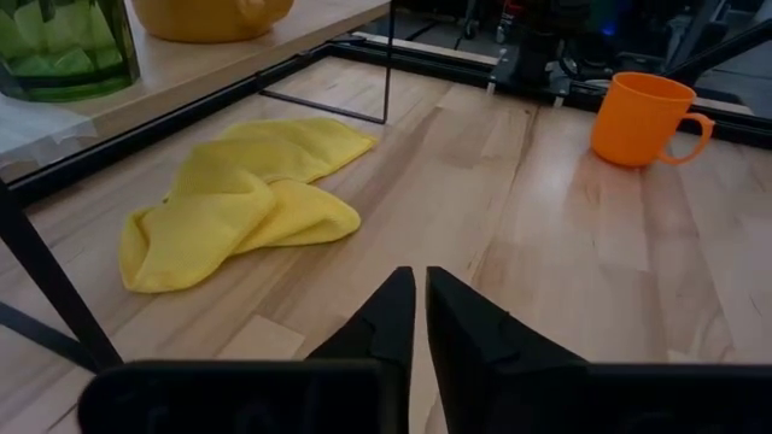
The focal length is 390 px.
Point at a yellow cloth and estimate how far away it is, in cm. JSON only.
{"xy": [243, 205], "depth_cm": 29.8}
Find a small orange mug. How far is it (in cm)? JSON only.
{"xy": [647, 103], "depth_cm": 43.0}
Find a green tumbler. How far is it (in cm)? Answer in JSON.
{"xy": [68, 54], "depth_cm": 18.1}
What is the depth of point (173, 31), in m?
0.262
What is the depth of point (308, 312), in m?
0.284
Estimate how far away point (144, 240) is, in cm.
30.4
